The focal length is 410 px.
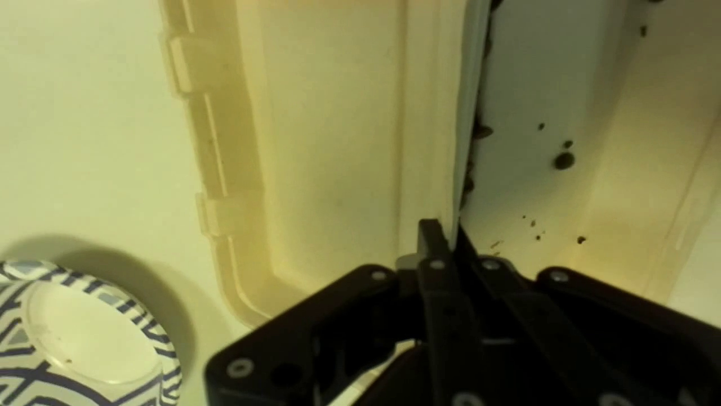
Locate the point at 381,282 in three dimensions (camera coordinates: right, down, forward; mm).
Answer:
(5, 22, 116)

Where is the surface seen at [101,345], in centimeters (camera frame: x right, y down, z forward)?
(-18.9, 10.2, 29.9)

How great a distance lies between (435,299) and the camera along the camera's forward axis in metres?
0.101

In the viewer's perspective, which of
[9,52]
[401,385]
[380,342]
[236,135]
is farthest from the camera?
[9,52]

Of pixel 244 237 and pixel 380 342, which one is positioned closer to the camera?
pixel 380 342

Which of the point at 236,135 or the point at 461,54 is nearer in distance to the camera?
the point at 461,54

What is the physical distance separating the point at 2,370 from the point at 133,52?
229mm

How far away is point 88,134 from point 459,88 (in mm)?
222

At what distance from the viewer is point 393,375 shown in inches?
3.39

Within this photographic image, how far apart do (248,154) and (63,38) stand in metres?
0.120

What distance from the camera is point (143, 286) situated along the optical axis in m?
0.285

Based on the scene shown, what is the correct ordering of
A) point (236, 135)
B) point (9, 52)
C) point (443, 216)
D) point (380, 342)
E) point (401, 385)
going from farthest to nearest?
point (9, 52), point (236, 135), point (443, 216), point (380, 342), point (401, 385)

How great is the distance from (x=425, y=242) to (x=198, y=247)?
180mm

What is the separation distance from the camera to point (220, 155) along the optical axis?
207 millimetres

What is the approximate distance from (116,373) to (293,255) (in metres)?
0.182

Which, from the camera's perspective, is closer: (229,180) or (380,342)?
(380,342)

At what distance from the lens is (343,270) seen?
0.233 m

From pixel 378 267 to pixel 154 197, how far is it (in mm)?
193

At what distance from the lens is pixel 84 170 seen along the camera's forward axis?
25.4 cm

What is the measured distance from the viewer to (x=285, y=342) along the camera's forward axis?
93 millimetres

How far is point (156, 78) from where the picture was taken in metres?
0.230

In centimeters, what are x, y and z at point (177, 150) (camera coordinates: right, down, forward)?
(-11.0, -3.2, 24.6)

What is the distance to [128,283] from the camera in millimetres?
285
